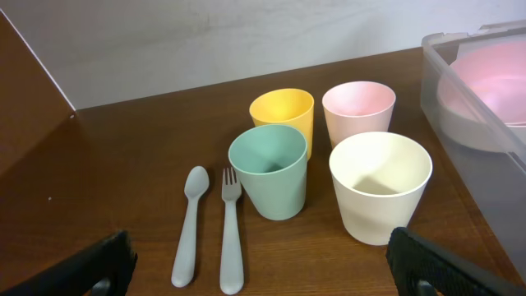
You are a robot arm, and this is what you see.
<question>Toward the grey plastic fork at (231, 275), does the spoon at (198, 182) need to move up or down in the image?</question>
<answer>down</answer>
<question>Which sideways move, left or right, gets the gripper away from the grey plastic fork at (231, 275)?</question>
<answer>right</answer>
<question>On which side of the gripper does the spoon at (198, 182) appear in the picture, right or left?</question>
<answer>left</answer>
